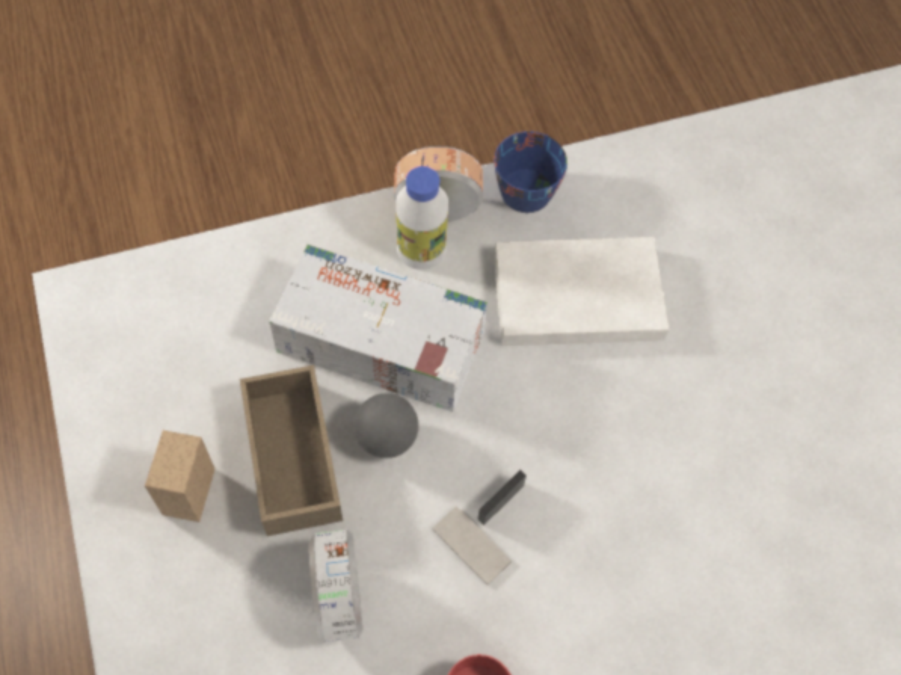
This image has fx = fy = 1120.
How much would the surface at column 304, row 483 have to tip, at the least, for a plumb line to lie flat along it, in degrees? 90 degrees.
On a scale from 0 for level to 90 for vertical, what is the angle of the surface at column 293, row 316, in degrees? 0 degrees.
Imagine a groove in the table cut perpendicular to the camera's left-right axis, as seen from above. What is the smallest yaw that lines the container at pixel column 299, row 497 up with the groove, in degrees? 17 degrees.
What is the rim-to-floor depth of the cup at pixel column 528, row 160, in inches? 1.9 inches.
